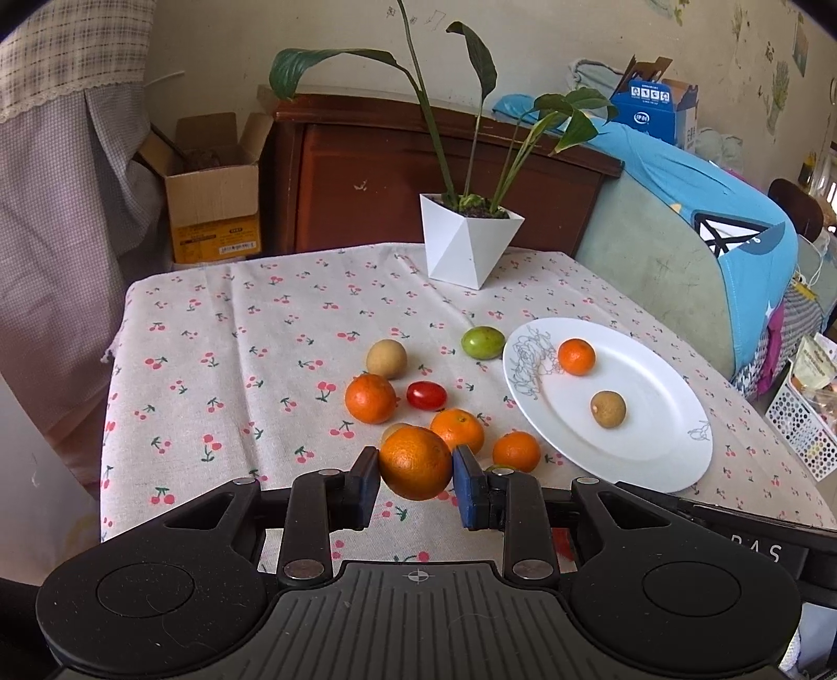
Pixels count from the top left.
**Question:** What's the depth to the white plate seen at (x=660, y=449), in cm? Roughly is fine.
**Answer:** 26 cm

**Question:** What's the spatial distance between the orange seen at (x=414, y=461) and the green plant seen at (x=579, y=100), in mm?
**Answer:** 397 mm

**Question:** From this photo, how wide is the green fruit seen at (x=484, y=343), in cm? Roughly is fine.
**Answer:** 4 cm

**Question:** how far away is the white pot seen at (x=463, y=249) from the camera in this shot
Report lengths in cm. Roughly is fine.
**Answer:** 38 cm

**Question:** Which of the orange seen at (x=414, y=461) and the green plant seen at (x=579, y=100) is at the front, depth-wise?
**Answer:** the orange

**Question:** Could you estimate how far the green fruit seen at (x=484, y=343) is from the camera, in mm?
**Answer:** 304 mm

